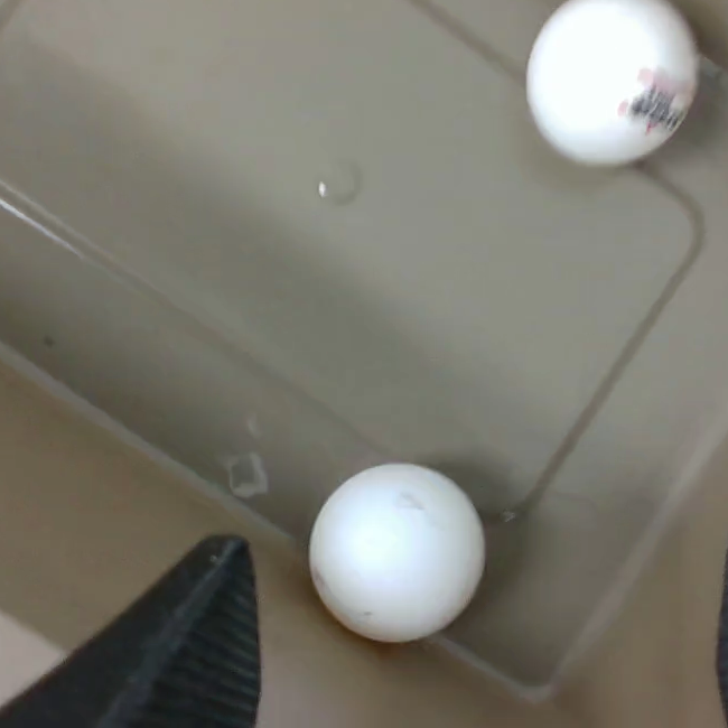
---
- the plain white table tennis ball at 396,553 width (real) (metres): 0.040
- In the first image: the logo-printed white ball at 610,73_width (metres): 0.041
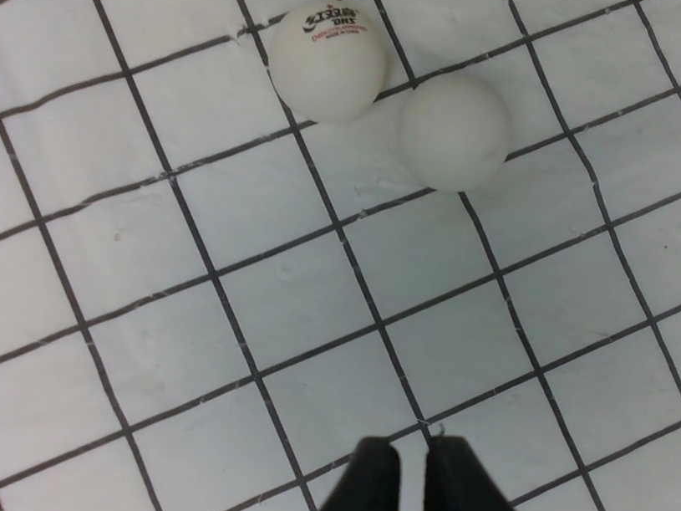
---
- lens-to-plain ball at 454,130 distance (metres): 0.249
